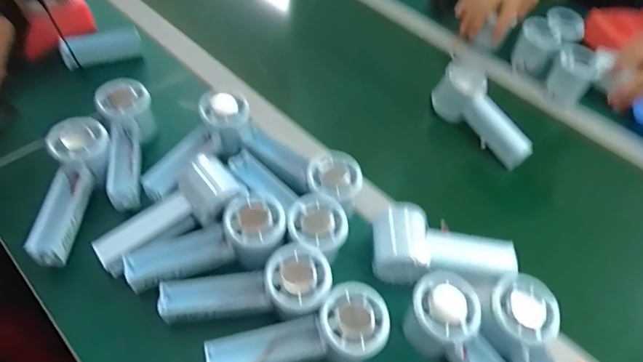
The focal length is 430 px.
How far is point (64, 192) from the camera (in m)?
0.409
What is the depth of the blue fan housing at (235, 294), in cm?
38.5
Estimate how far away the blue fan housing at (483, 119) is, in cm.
58.1
